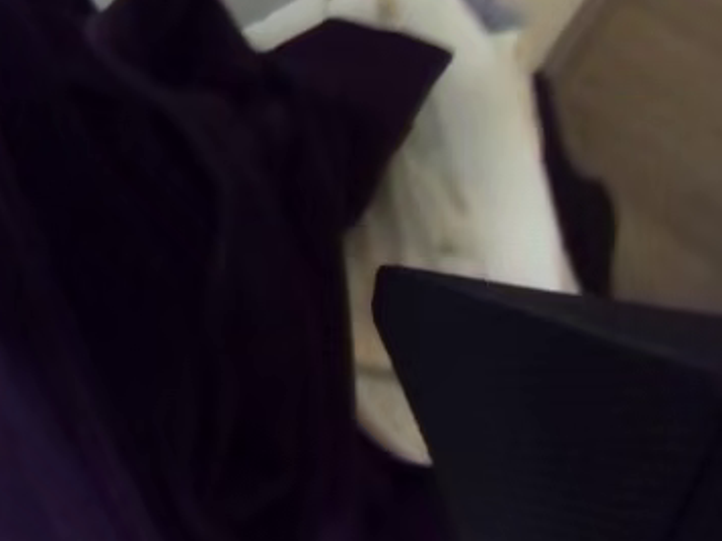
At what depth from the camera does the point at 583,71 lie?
3.892 feet

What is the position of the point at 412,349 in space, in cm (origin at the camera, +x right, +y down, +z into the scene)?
(0.8, 1.2, 10.4)

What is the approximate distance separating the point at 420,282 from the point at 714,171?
117.4 centimetres

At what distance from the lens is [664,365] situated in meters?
0.059

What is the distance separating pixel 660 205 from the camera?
43.62 inches

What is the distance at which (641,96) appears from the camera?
1.146 m

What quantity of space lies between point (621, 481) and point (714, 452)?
0.041 feet

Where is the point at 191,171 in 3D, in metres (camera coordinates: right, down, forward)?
(-0.032, -0.019, 0.130)

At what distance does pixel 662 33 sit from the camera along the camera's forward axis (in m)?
1.151

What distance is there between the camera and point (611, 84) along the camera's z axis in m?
1.166

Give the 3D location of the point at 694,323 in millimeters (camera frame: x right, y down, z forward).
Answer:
(35, 7, 67)

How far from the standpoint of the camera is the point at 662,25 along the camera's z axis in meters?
1.152

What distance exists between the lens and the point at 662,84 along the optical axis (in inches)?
44.78

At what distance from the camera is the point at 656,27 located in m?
1.155
